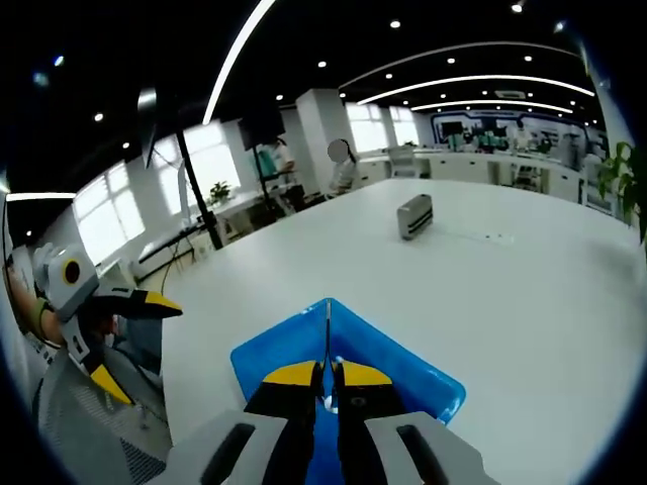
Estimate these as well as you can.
Operator: If you measured from the camera, would the surface at [384, 174] or the surface at [357, 237] be closer?
Robot: The surface at [357, 237]
Operator: If you measured from the camera, would the surface at [367, 170] or the surface at [183, 349] be closer?
Robot: The surface at [183, 349]
Operator: If you measured from the camera, would the surface at [361, 313] or the surface at [361, 286] be closer?
Robot: The surface at [361, 313]
Operator: What's the camera's distance to the surface at [217, 346]?
Robot: 26.1 cm
Operator: What is the Euclidean distance between the surface at [183, 349] and the surface at [217, 346]?
Robot: 7.4 cm
Operator: I'd like to know the distance between the surface at [367, 170] and the surface at [361, 286].
Robot: 337.7 cm
Operator: Estimate the distance that separates the surface at [361, 313] and the surface at [384, 174].
Robot: 318.1 cm
